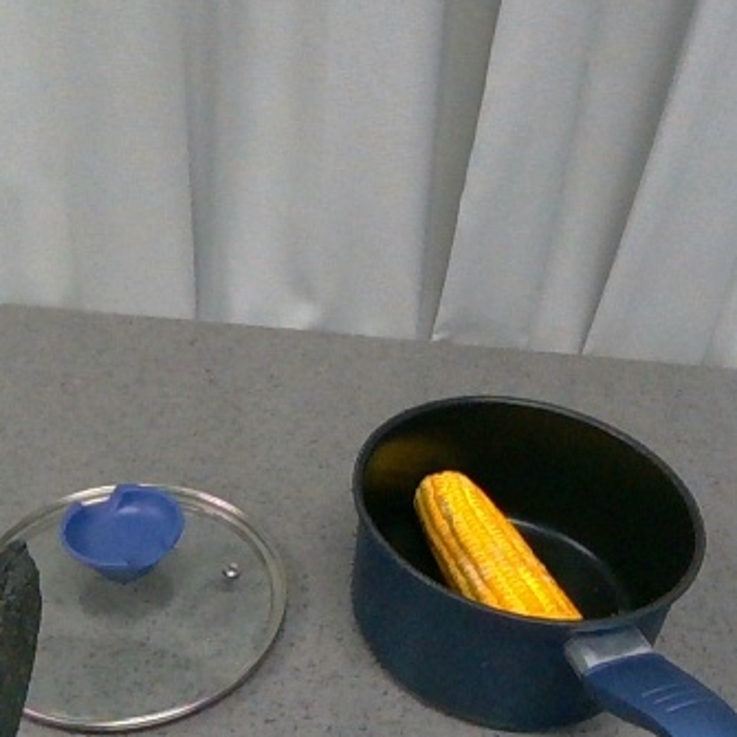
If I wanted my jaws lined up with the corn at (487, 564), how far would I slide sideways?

7.3 cm to the right.

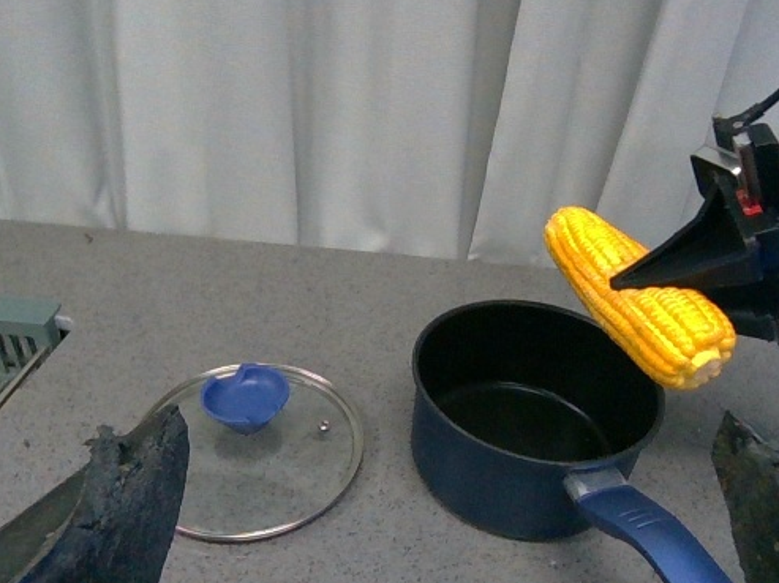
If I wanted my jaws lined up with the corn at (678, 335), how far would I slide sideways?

13.4 cm to the right.

